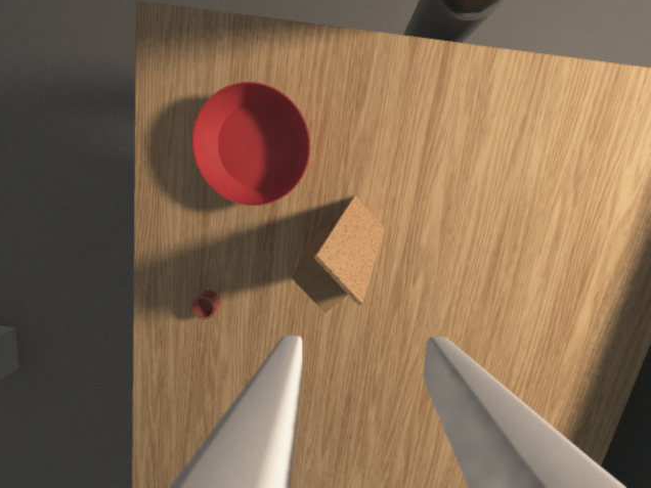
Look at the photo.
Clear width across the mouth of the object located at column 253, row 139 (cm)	14.3
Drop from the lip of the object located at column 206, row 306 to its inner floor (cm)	1.8
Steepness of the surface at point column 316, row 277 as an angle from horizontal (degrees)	0
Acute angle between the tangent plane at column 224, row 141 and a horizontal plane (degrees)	0
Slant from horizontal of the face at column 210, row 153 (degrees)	61
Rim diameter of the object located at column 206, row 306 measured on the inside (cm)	2.9
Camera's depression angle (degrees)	76
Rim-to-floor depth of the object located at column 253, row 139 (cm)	3.8
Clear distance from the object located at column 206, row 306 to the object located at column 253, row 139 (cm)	15.2
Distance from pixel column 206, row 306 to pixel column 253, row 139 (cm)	25.5
